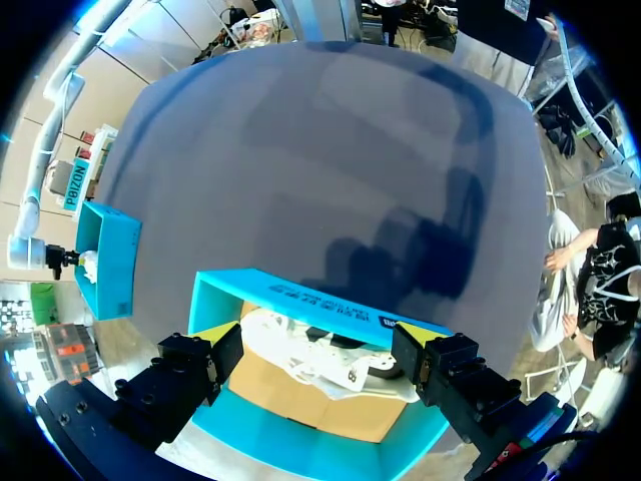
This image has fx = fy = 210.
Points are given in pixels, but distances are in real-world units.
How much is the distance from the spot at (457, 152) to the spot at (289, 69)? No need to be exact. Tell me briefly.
It's about 442 mm.
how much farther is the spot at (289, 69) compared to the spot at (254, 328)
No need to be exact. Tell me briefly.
107 mm.
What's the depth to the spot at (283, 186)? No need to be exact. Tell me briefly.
Maybe 372 mm.
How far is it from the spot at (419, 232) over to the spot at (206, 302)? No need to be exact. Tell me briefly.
Straight line: 341 mm.
